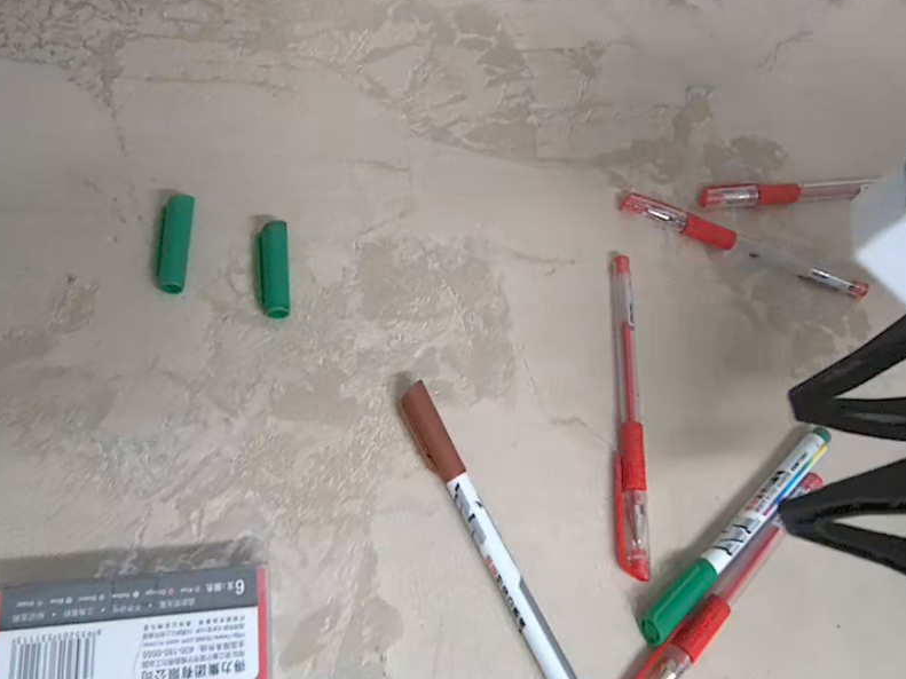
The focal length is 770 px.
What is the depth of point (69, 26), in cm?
37.5
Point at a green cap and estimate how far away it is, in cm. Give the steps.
Location: (270, 233)
Edges: (271, 221), (275, 319)
Size in the image = √((275 - 271)² + (319 - 221)²) = 98 px
True size ≈ 4.3 cm
Depth = focal length · true size / size in the image = 770 · 4.3 / 98 = 33.8 cm
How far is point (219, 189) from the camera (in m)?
0.358
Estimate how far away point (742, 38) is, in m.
0.495
